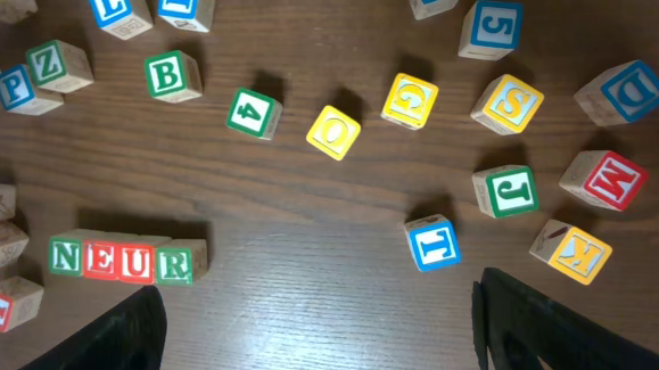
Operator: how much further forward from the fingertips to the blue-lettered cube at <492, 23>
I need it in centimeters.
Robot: 19.2 cm
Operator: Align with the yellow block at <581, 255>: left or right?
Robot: Right
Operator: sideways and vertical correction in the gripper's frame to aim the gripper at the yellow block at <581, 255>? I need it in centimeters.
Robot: Right 17.9 cm, then down 7.8 cm
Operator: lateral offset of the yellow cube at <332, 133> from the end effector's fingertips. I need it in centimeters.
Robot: Right 1.5 cm
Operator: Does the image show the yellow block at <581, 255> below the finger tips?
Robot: No
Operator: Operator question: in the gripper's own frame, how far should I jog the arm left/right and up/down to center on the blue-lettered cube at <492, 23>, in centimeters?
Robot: Right 11.9 cm, then up 6.2 cm
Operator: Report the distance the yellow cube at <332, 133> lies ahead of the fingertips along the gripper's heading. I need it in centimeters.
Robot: 17.8 cm
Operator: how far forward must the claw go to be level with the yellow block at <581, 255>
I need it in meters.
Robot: 0.128 m
